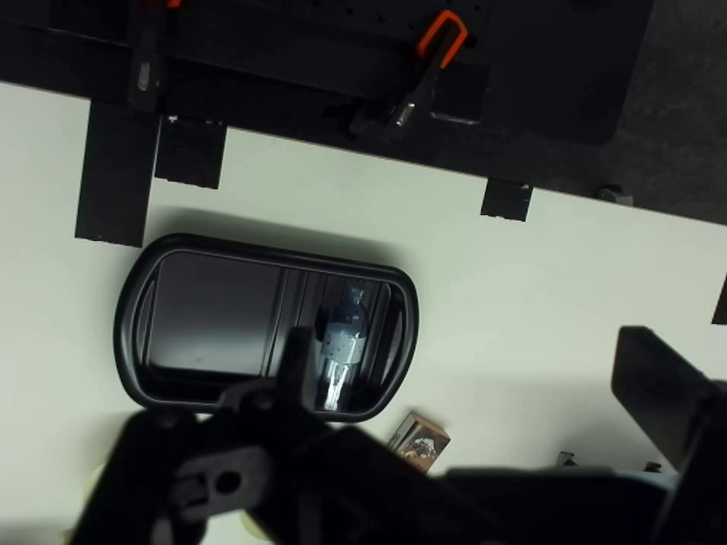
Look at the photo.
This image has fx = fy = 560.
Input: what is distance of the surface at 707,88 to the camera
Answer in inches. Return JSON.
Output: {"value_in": 51.5}
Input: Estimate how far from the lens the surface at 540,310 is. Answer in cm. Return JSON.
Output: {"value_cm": 57.2}
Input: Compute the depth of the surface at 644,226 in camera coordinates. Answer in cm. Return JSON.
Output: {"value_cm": 57.7}
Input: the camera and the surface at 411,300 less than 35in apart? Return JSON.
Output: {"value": true}
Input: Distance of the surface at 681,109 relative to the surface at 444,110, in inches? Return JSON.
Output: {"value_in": 43.0}
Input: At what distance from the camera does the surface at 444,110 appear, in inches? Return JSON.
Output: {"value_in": 18.7}
